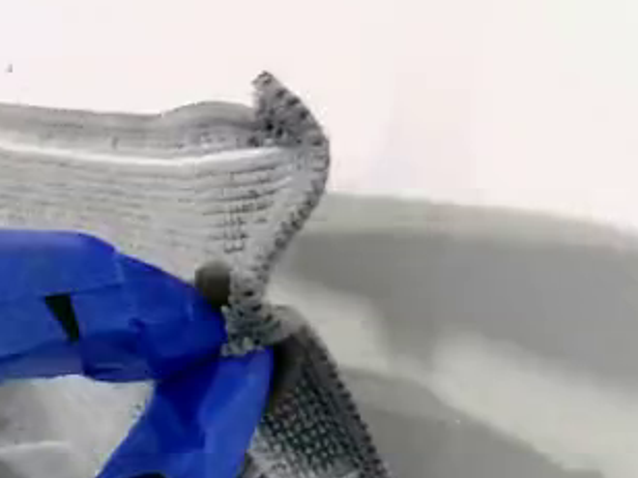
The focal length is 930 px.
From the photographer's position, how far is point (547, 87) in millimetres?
186

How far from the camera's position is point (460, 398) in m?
0.20

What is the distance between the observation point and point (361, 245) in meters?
0.21

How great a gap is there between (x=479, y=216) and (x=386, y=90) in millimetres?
36

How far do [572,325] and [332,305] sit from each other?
5.8 cm

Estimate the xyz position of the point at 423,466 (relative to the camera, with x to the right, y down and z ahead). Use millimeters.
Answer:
(23, 51, 207)

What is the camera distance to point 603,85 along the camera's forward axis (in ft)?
0.59

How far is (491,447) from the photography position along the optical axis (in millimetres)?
197

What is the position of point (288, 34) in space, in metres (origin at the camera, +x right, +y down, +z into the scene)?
(-0.007, -0.049, 0.223)

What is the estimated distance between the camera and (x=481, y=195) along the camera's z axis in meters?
0.20

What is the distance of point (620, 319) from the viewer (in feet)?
0.59

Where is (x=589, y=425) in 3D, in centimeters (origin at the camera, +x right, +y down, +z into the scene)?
(5.4, 3.7, 18.4)

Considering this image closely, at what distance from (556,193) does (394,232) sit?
0.04 metres

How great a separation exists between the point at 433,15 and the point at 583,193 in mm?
51

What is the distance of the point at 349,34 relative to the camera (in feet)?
0.70

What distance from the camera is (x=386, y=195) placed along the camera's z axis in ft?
0.69
